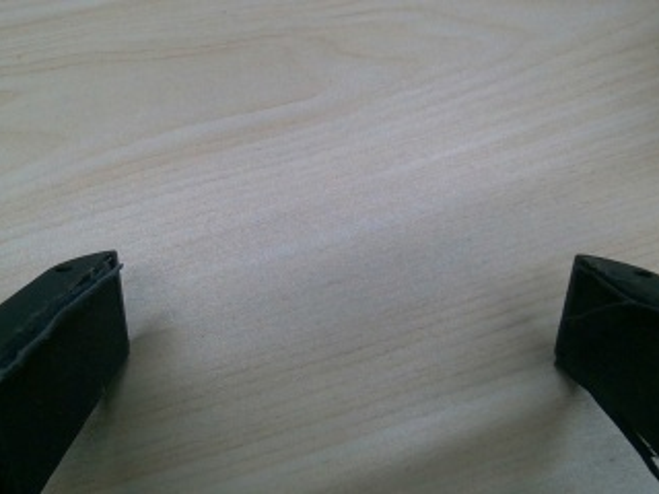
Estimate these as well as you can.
Next, the distance between the spot at (x=606, y=54) and the spot at (x=536, y=116). [inches]
Answer:
Approximately 1.4 inches
Next, the distance between the spot at (x=176, y=344) and the spot at (x=569, y=200). [inches]
Answer:
Approximately 4.0 inches
Next, the distance between the spot at (x=499, y=120) and the spot at (x=361, y=120). [inches]
Answer:
Approximately 1.5 inches
Depth estimate for the spot at (x=499, y=120), please. [inches]
Answer:
Approximately 5.0 inches
